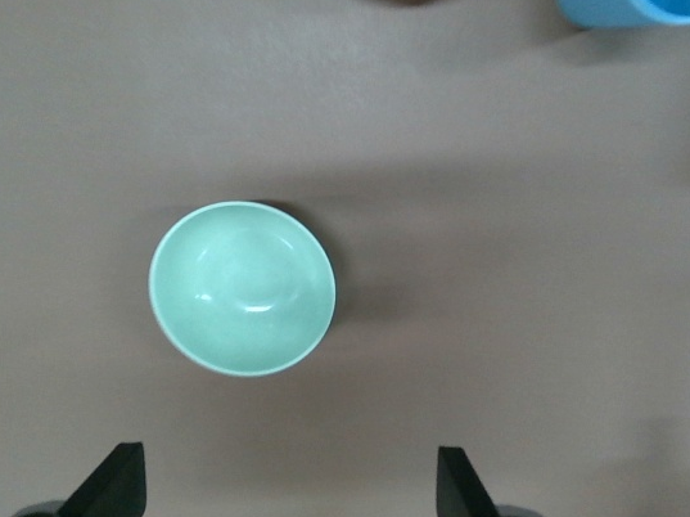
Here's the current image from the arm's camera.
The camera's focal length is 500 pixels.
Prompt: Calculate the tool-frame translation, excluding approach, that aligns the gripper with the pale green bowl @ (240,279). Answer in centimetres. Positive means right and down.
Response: [-5.7, -2.9]

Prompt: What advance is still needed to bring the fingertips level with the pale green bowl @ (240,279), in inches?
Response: 9.6

